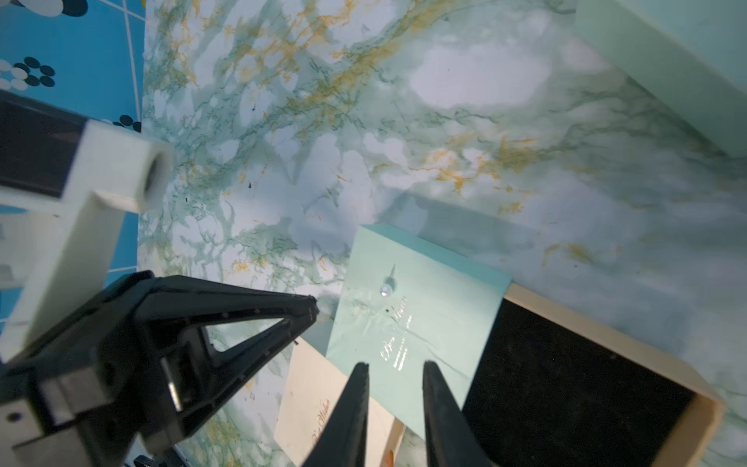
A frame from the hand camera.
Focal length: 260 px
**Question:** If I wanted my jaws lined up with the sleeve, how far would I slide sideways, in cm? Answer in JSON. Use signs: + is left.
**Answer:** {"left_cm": -1.5}

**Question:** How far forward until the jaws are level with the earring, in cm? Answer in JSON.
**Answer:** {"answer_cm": 6.1}

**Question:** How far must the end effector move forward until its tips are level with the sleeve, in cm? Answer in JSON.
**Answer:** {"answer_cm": 4.8}

